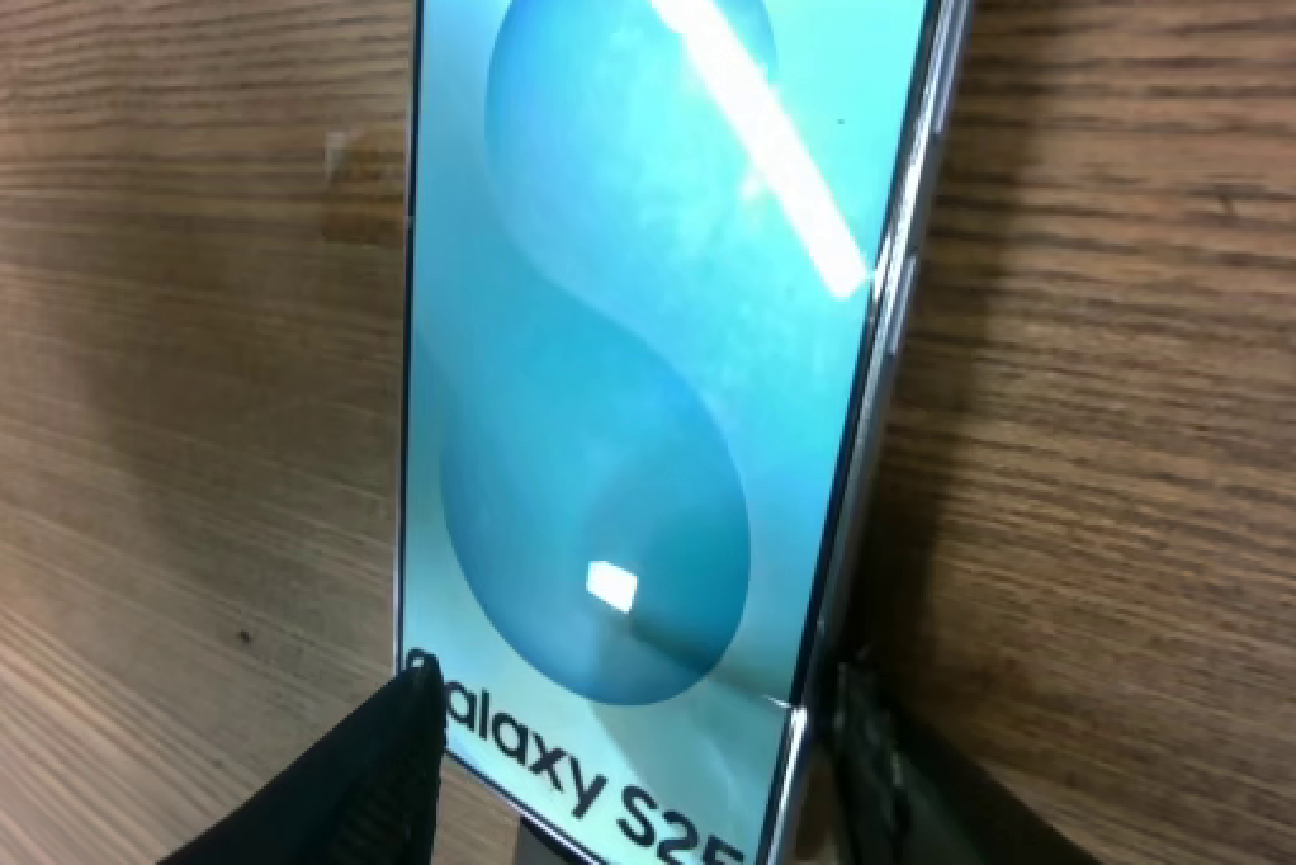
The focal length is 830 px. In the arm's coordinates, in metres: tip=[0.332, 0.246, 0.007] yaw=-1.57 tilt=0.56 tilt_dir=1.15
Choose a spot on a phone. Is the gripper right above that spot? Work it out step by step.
Phone: at (683, 102)
Spot straight below the gripper: (662, 684)
Offset right in the picture: about 0.002 m
Offset up in the picture: about 0.066 m
Picture right, in the arm's axes = (cos(yaw), sin(yaw)) = (cos(-1.57), sin(-1.57)) = (0.001, -1.000)
Picture up, in the arm's axes = (-sin(yaw), cos(yaw)) = (1.000, 0.001)
Move = offset right * picture right + offset up * picture up = 0.002 * (0.001, -1.000) + 0.066 * (1.000, 0.001) = (0.066, -0.002) m
Goal = tip + move = (0.332, 0.246) + (0.066, -0.002) = (0.398, 0.244) m
Length of the move = sqrt(0.066^2 + (-0.002)^2) = 0.066 m
Lined up (within 0.02 m)? 0.066 >= 0.02, so no
